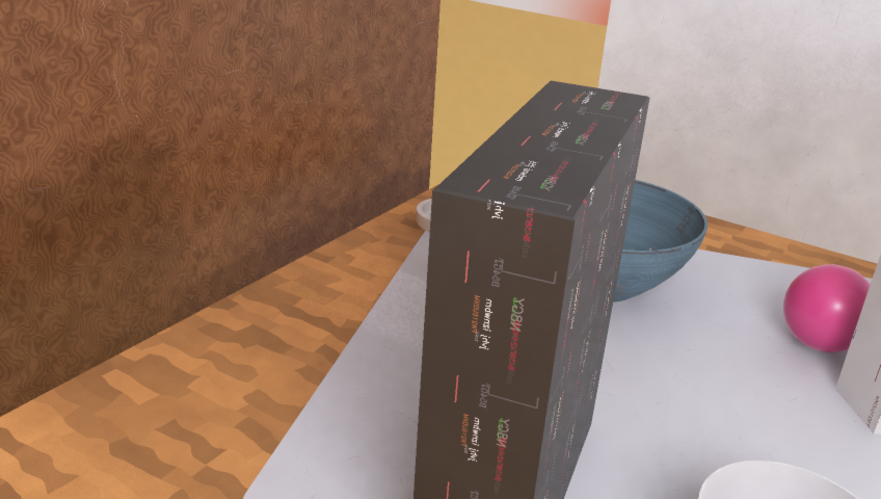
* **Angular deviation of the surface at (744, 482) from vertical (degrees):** 2 deg
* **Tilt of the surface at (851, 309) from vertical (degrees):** 29 deg
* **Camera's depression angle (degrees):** 27 deg
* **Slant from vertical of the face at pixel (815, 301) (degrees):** 27 deg
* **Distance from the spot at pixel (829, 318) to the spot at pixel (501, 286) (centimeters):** 35 centimetres
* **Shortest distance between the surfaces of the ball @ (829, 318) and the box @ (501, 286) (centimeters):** 17 centimetres
